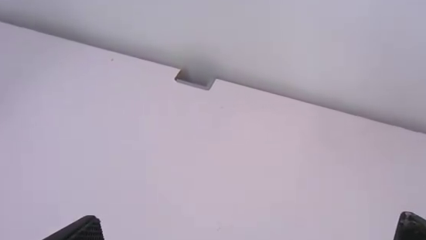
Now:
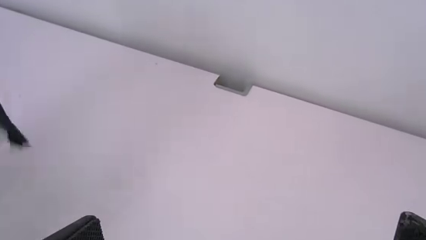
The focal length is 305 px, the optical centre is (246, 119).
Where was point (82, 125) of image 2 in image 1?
[27, 132]
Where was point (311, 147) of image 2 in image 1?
[280, 141]
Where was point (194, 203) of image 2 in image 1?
[156, 210]
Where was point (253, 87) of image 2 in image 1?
[217, 81]
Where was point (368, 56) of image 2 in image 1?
[334, 43]
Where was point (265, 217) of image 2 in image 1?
[234, 220]
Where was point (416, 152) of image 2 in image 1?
[386, 140]
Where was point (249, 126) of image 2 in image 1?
[214, 123]
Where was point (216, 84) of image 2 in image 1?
[176, 78]
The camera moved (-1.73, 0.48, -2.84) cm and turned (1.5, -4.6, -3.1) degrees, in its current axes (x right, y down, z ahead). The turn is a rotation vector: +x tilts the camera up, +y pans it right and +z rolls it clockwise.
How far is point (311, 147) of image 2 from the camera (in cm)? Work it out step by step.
In image 1: (280, 141)
Lens distortion: small
Corrected for the turn = (280, 141) rotated by (-1.5, 4.6, 3.1) degrees = (304, 152)
Shift in x = 304 − 311 = -7 px, too small to triangulate
Depth ≈ 46.2 cm
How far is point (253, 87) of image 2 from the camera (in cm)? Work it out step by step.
In image 1: (217, 81)
Lens distortion: small
Corrected for the turn = (217, 81) rotated by (-1.5, 4.6, 3.1) degrees = (243, 88)
Shift in x = 243 − 253 = -10 px
Pixels from centre = 243 − 246 = -3 px
Depth = (focal length × move right − pixels from centre × move ahead) ÷ shift = (305 × (-1.73) − (-3) × (-2.84)) ÷ (-10) = (-527.65 − 8.52) ÷ (-10) = -536.17 ÷ (-10) = 53.6 cm
